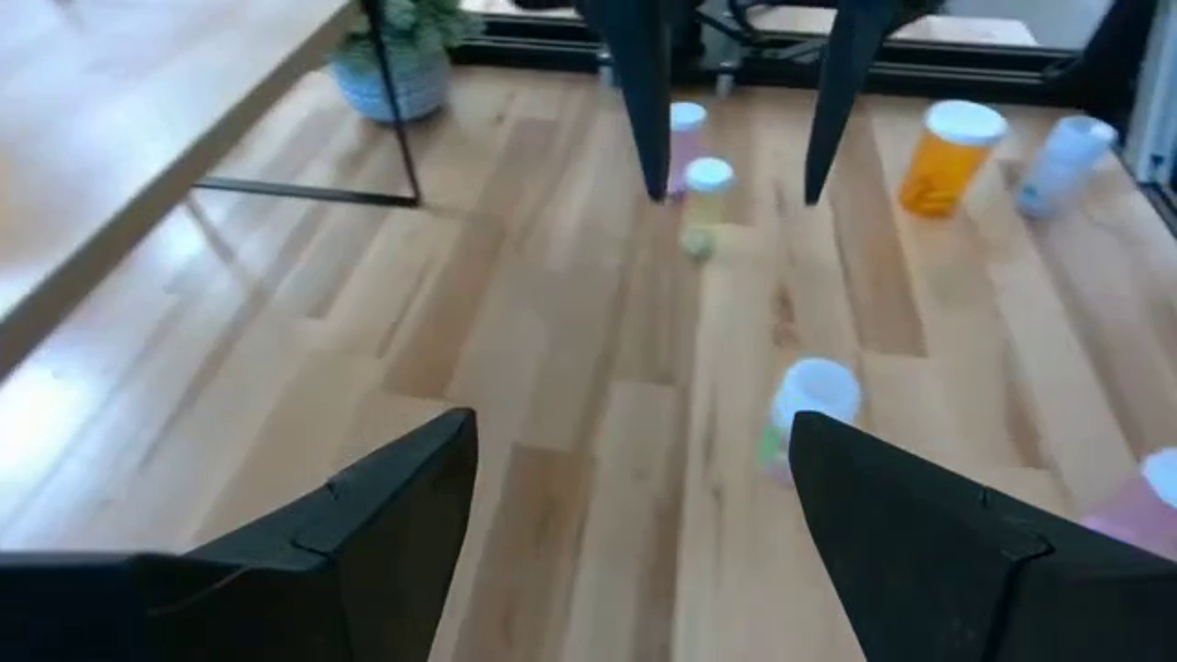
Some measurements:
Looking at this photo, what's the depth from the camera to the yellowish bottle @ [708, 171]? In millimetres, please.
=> 350
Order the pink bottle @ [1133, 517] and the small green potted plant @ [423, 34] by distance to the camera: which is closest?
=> pink bottle
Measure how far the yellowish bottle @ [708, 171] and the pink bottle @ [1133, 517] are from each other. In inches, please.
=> 9.9
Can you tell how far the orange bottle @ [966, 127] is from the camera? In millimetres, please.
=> 372
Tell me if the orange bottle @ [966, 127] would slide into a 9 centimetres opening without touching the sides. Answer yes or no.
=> Yes
